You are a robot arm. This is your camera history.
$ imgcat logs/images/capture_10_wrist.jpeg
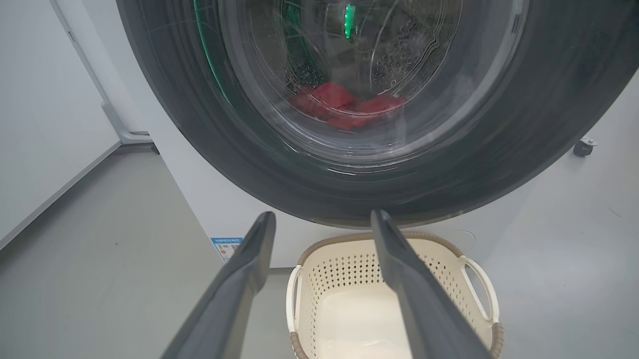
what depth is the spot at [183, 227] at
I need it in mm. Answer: around 558 mm
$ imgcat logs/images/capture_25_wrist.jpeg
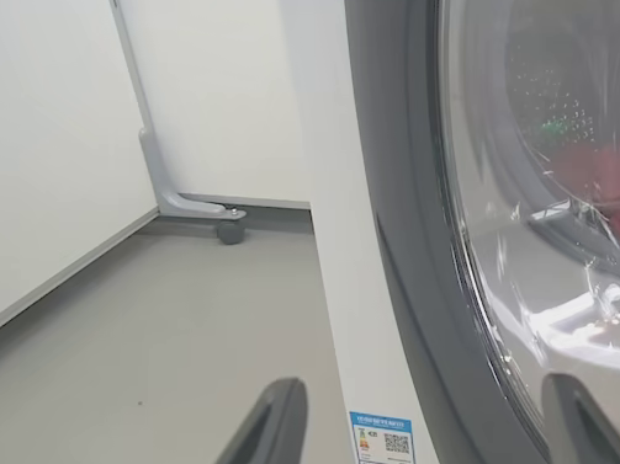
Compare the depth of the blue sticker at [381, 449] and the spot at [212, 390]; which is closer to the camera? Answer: the blue sticker at [381, 449]
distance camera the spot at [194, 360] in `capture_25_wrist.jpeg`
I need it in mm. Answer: around 746 mm
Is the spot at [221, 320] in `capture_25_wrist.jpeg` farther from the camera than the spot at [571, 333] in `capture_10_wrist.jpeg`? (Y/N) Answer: Y
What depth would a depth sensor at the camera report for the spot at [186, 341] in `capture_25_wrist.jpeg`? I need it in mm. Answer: around 776 mm
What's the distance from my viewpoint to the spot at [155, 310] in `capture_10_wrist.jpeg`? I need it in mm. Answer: around 424 mm
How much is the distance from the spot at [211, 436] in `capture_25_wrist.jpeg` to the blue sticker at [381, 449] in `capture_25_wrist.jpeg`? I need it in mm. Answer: around 194 mm
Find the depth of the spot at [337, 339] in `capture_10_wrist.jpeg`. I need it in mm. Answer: around 416 mm
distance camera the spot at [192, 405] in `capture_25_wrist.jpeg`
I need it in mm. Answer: around 680 mm
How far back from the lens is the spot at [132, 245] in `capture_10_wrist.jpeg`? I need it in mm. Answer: around 511 mm
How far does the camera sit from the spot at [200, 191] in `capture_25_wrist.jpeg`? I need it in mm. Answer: around 1121 mm
